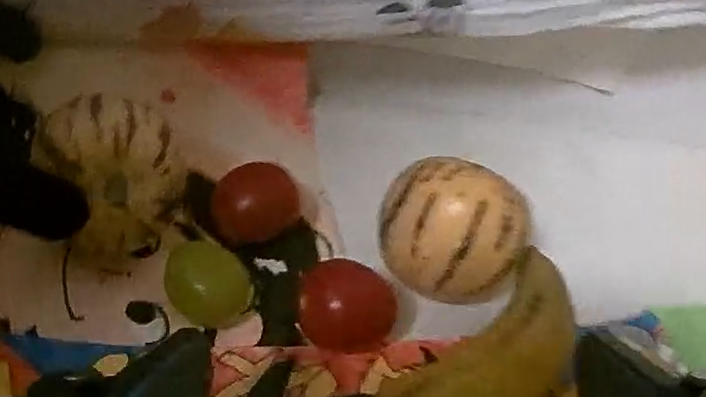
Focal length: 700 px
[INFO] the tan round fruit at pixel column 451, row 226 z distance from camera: 22.3 cm
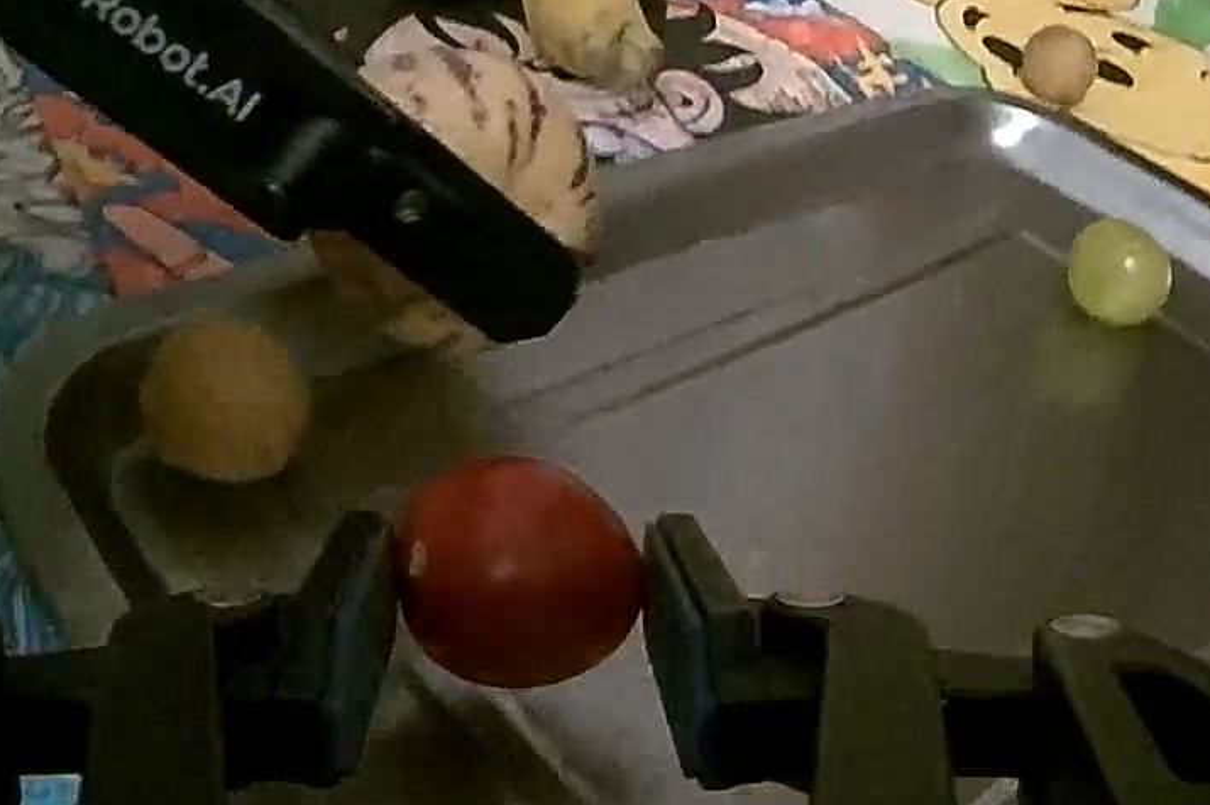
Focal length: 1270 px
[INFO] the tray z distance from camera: 25.9 cm
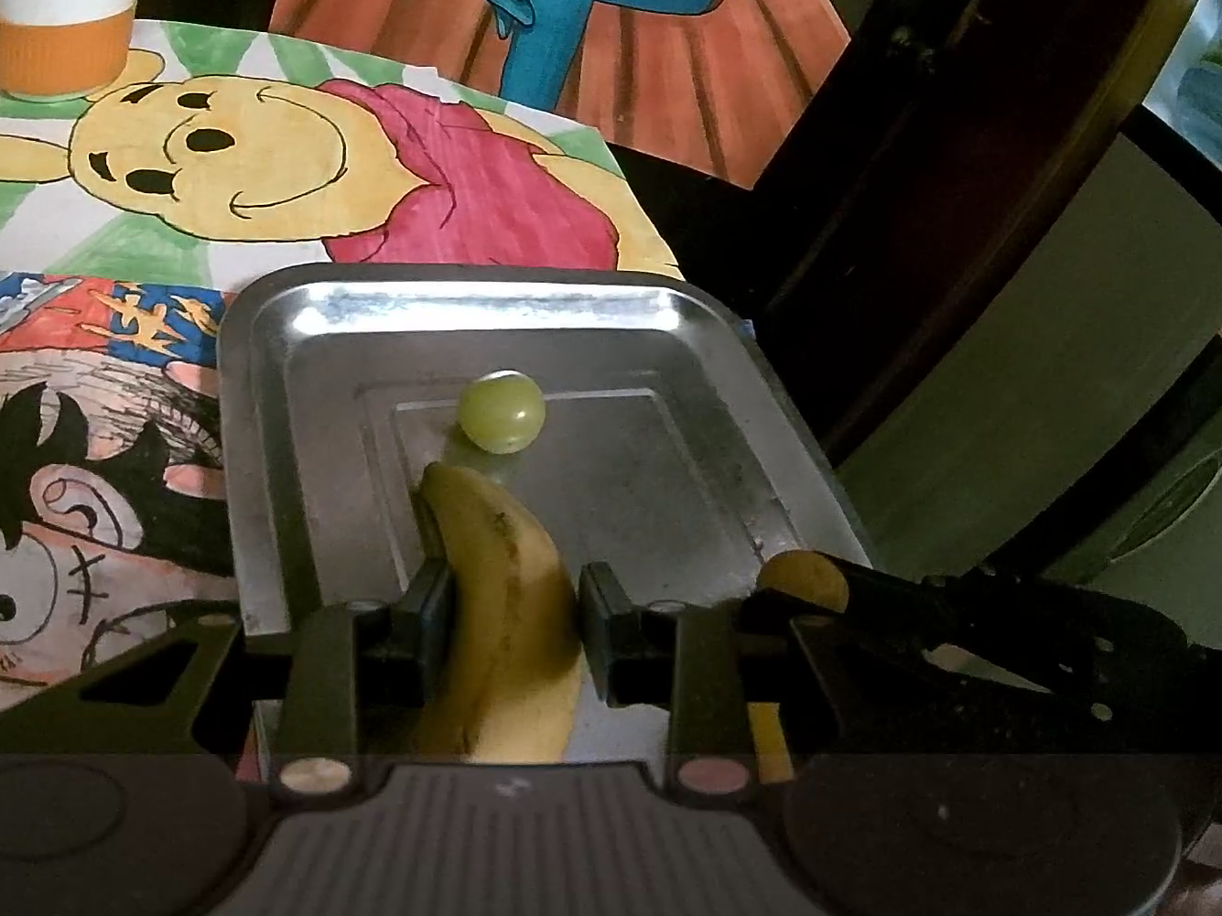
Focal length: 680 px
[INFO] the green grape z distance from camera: 20.0 cm
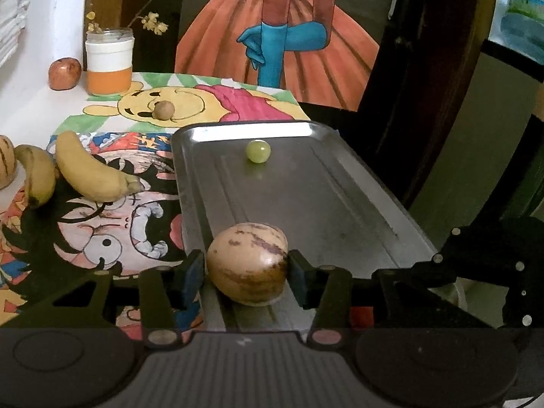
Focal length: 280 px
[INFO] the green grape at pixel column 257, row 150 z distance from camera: 28.9 cm
